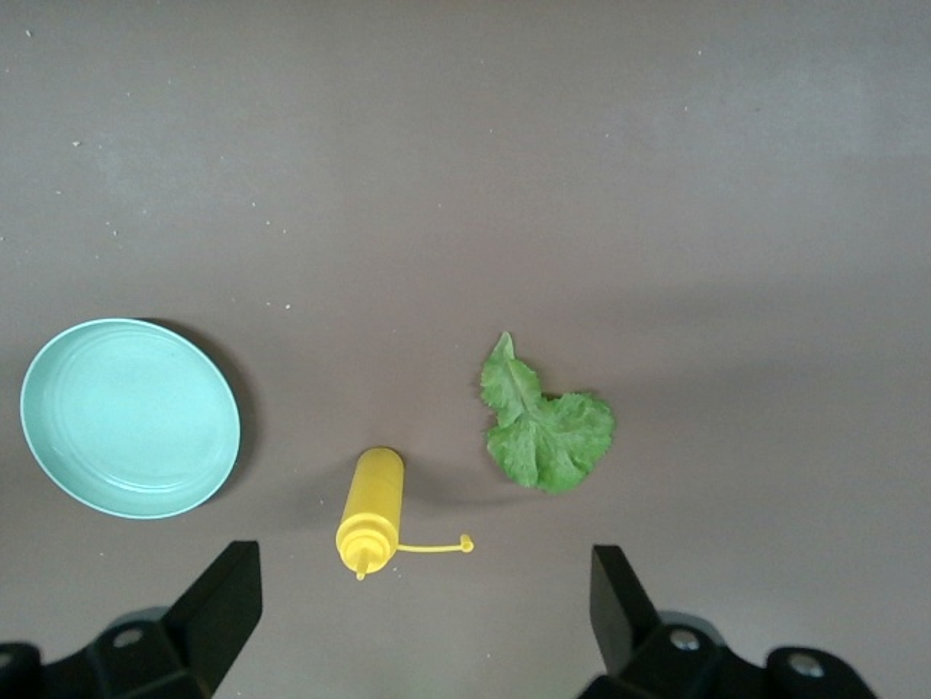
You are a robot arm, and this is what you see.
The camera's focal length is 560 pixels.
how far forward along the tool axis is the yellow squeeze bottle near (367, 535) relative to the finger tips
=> approximately 25.0 centimetres
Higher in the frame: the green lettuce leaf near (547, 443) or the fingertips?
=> the green lettuce leaf near (547, 443)
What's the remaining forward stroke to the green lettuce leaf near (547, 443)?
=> approximately 38.4 centimetres
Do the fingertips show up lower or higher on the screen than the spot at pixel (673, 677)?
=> higher
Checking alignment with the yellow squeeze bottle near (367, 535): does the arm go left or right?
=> left
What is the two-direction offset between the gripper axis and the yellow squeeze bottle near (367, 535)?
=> left by 6.4 centimetres and down by 10.8 centimetres
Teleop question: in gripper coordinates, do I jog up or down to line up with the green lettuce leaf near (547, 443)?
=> down
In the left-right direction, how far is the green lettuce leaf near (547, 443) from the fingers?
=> right by 9.2 centimetres
